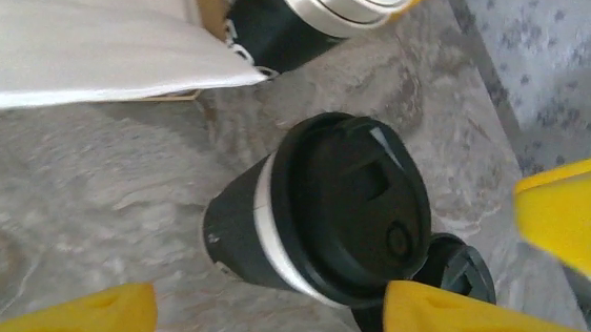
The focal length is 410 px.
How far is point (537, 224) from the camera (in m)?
0.133
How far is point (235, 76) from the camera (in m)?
0.207
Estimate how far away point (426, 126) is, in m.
0.427
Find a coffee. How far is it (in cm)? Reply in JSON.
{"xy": [332, 207], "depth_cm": 16.6}
